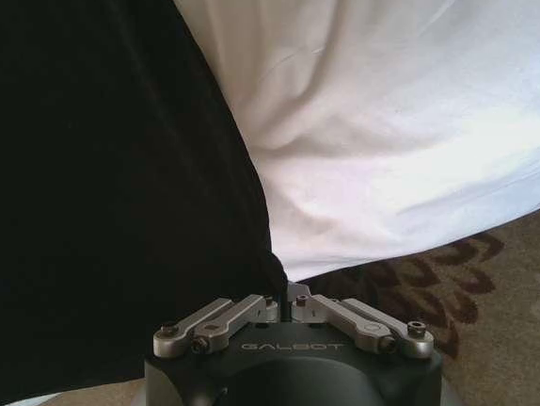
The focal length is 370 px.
What's the camera depth reading for point (366, 46)?
Answer: Approximately 20.8 cm.
What's the camera depth reading for point (368, 24)?
Answer: Approximately 20.3 cm.
What's the camera depth reading for point (529, 44)?
Answer: Approximately 20.2 cm.
What's the camera depth reading for point (393, 72)?
Answer: Approximately 21.3 cm.
What's the camera depth reading for point (380, 8)?
Answer: Approximately 19.8 cm.
What's the camera depth reading for point (416, 15)?
Answer: Approximately 19.8 cm.
What depth does the camera see point (393, 83) at?
Answer: Approximately 21.6 cm.
Can you estimate how far point (529, 44) is from point (380, 8)?
Answer: Approximately 8.4 cm.
